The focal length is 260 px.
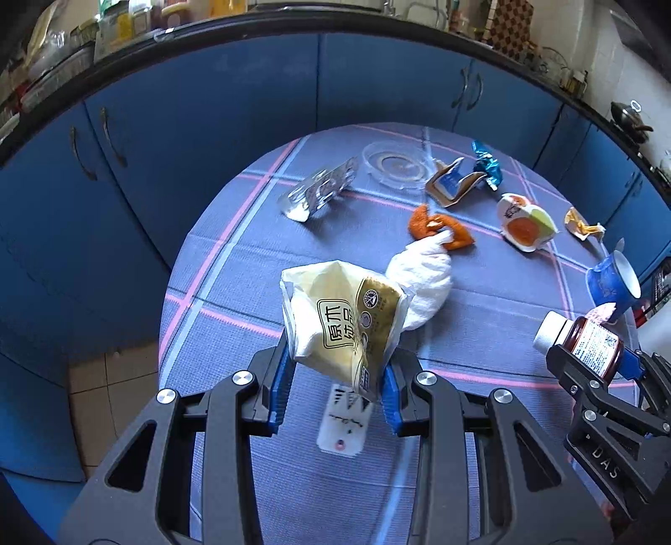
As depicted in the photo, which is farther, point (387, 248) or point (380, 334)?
point (387, 248)

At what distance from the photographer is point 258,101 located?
1.084 feet

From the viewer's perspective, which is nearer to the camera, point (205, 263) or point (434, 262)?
point (434, 262)

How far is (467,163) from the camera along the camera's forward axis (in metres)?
0.306

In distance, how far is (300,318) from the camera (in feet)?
0.326

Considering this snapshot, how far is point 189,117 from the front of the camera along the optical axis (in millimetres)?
295

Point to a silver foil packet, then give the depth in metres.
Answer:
(318,191), 0.200 metres

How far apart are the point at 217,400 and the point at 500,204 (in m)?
0.269

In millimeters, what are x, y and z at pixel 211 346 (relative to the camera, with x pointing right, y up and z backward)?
(-81, -51, -152)

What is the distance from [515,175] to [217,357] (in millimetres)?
441

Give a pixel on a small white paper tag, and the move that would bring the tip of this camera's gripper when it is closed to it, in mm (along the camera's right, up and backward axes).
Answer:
(341, 432), offset (4, -59, 2)

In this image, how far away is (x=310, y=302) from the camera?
0.330ft

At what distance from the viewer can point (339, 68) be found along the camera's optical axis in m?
0.334

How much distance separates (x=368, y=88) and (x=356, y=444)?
50.6cm

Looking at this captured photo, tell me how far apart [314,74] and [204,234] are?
32.1 centimetres

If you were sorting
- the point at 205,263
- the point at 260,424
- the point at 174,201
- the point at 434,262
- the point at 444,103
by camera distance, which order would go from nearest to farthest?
the point at 260,424, the point at 434,262, the point at 205,263, the point at 174,201, the point at 444,103

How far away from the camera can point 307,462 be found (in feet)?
0.382

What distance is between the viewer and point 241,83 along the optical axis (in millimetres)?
292

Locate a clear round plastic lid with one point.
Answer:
(396, 166)

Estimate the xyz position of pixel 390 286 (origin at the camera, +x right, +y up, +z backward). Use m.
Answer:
(0.019, -0.006, -0.086)
